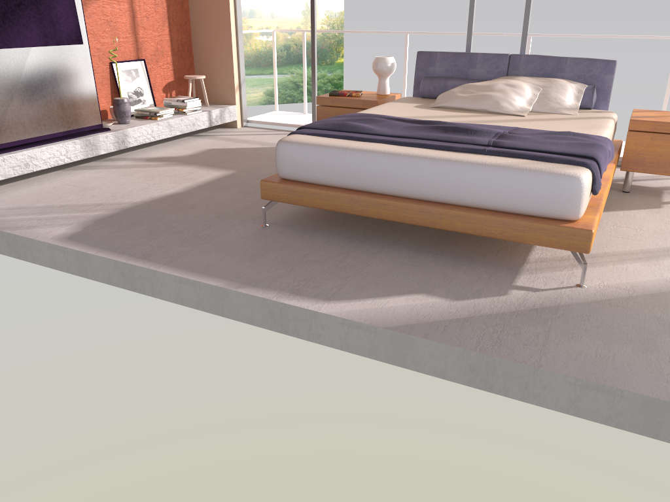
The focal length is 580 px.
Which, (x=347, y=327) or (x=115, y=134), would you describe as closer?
(x=347, y=327)

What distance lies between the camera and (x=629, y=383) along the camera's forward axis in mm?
2187

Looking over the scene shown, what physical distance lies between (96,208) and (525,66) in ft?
11.9

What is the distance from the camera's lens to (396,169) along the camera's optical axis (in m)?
3.25

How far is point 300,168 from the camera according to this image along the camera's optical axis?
3550 millimetres

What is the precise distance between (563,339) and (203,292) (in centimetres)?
175

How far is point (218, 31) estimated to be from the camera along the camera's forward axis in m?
6.60

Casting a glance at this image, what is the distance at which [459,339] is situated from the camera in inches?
97.5

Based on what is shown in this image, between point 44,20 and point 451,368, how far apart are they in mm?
4302

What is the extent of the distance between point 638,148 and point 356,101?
7.61 feet

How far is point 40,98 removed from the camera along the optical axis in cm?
473

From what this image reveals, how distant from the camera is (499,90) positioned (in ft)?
14.9

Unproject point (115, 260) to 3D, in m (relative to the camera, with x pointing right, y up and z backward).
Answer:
(-1.24, -0.05, -3.27)

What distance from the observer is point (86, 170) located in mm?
5101

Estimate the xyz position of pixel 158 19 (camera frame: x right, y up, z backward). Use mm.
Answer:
(-1919, 2508, -6291)

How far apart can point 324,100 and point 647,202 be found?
2.82 metres

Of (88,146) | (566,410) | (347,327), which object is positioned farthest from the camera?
(88,146)

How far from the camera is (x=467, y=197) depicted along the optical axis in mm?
3110

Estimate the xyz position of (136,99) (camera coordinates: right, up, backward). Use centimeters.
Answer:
(-209, 160, -612)

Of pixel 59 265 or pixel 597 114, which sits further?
pixel 597 114

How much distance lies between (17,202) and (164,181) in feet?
3.56

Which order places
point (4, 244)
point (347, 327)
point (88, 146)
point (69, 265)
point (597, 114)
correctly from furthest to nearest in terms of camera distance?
point (88, 146) → point (597, 114) → point (4, 244) → point (69, 265) → point (347, 327)

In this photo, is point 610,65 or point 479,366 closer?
point 479,366
